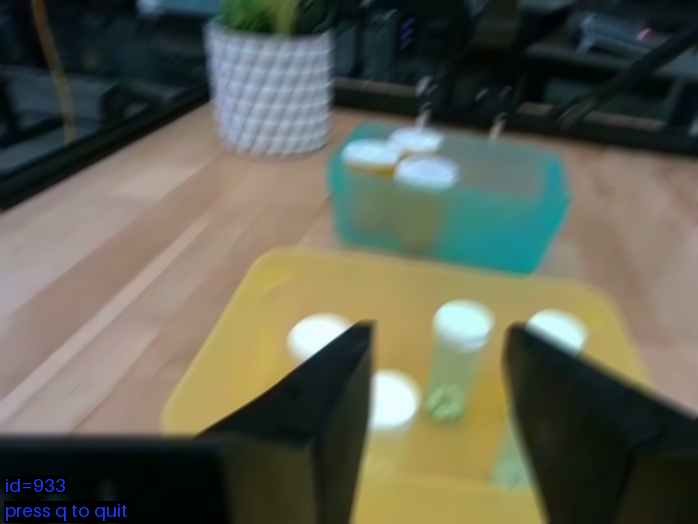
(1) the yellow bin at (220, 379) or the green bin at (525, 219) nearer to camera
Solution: yellow bin
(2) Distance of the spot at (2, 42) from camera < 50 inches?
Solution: no
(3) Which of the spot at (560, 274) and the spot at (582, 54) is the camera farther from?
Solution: spot at (582, 54)
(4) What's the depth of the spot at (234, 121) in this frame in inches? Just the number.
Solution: 20.9
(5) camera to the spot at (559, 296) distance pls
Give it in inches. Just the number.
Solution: 9.6
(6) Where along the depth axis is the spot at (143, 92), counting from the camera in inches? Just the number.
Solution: 23.8
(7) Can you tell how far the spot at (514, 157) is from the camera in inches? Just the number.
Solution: 17.1
